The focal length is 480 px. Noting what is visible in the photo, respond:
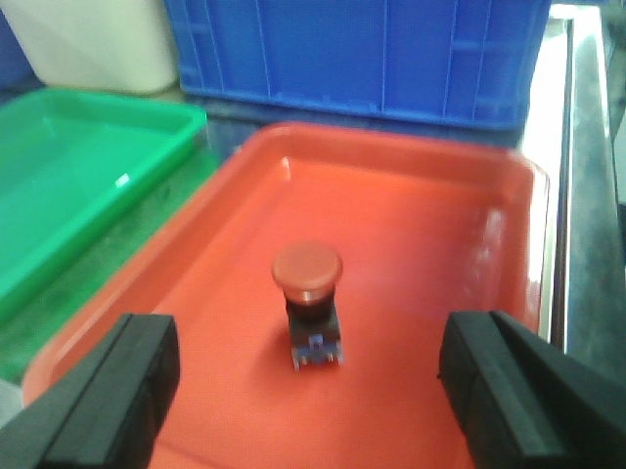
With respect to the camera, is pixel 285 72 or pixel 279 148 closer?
pixel 279 148

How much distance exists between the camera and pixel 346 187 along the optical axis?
43.3 centimetres

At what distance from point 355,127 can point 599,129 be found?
227 millimetres

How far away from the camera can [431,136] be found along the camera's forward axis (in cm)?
48.9

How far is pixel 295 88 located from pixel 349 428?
15.43 inches

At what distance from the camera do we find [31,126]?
57.6 centimetres

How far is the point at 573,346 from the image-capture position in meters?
0.273

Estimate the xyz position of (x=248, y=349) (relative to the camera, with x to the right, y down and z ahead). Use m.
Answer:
(-0.041, 0.083, 0.308)

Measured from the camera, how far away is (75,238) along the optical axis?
0.374 m

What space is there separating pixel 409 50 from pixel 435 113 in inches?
2.79

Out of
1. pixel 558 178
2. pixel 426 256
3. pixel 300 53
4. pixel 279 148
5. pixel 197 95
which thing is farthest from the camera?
pixel 197 95

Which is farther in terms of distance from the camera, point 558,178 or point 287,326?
point 558,178

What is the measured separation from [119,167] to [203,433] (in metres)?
0.312

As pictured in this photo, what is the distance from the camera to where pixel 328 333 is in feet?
0.896

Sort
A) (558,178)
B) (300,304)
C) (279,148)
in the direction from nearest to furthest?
(300,304)
(558,178)
(279,148)

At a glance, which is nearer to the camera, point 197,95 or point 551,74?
point 551,74

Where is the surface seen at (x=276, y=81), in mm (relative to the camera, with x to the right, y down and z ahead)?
(-42, -158, 556)

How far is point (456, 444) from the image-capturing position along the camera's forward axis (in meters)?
0.253

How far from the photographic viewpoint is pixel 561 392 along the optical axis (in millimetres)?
87

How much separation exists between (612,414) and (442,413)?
20.7 centimetres

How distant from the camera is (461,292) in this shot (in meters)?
0.331

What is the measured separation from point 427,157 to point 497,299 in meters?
0.147

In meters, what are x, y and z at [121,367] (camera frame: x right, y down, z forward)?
(-0.037, 0.029, 0.093)
